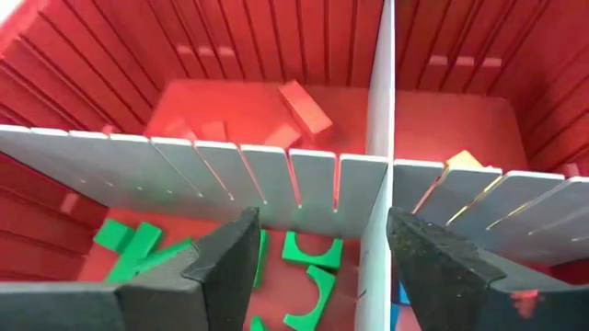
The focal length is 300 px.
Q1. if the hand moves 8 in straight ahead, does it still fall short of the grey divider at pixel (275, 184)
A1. No

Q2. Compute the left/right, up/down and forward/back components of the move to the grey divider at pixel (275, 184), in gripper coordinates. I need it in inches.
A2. left: 1.1, down: 1.4, forward: 4.6

